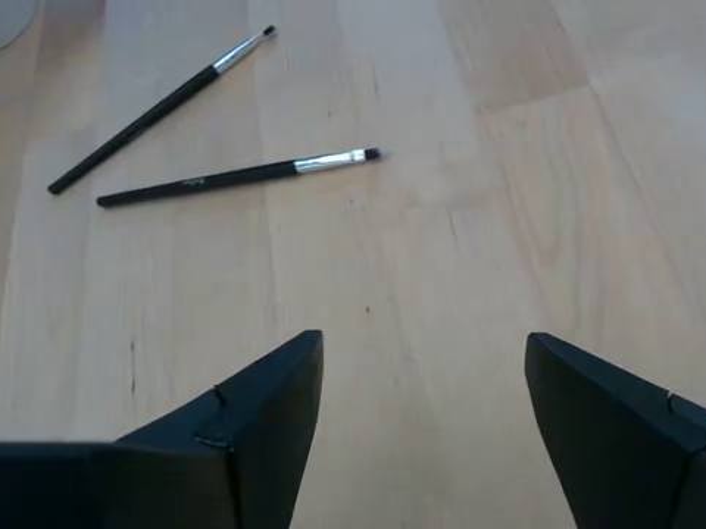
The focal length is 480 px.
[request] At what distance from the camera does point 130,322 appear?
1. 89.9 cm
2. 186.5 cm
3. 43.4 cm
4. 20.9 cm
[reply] 4. 20.9 cm
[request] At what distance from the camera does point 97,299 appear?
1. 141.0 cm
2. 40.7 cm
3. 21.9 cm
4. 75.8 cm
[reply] 3. 21.9 cm
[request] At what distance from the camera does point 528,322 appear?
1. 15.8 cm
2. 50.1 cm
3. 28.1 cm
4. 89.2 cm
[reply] 1. 15.8 cm
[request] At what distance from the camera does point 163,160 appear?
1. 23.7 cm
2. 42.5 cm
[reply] 1. 23.7 cm
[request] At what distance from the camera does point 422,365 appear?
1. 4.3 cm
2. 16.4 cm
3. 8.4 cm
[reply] 2. 16.4 cm
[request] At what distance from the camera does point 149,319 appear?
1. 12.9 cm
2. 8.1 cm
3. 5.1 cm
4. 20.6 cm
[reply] 4. 20.6 cm
